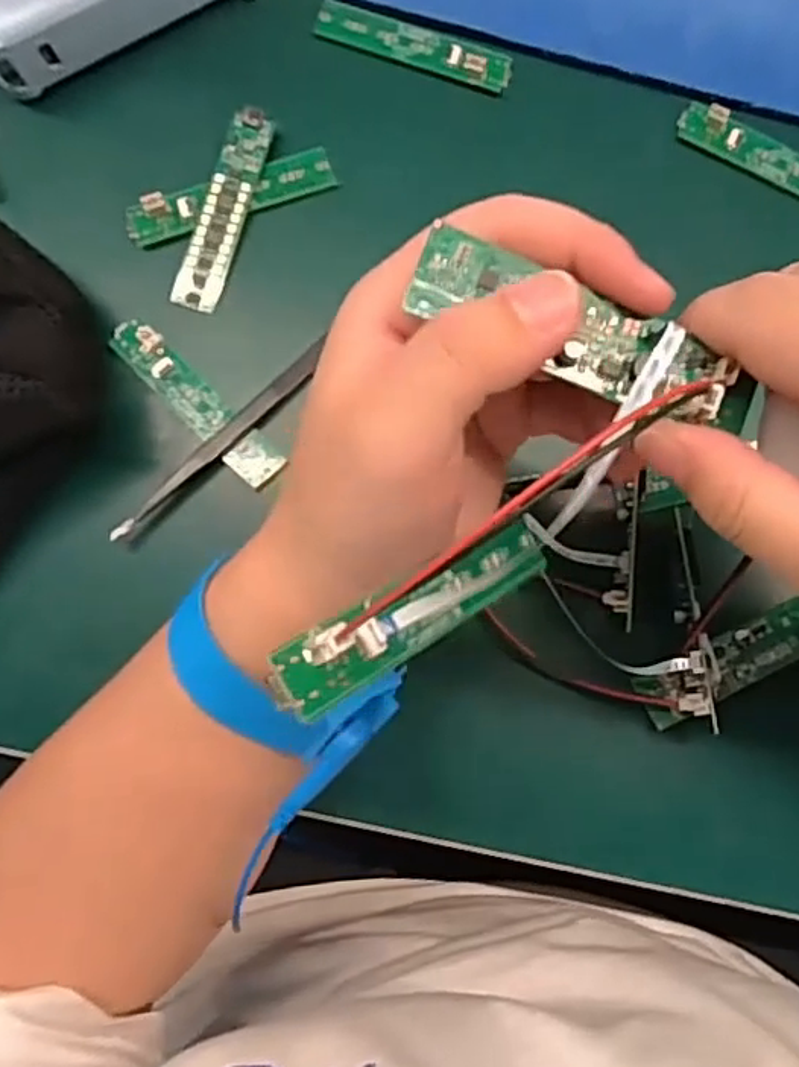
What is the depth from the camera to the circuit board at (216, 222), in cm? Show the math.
Edges: (261, 110), (189, 309)
Physical size across the line of sight ≈ 8.6 cm
Apparent size = √((261 - 189)² + (309 - 110)²) = 212 px
Focal length ≈ 850 px
Depth = focal length × physical size / apparent size = 850 × 8.6 / 212 = 34.5 cm
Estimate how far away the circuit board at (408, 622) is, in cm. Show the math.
Edges: (279, 697), (533, 535)
Physical size across the line of sight ≈ 7.4 cm
Apparent size = √((533 - 279)² + (697 - 535)²) = 301 px
Depth = focal length × physical size / apparent size = 850 × 7.4 / 301 = 20.9 cm
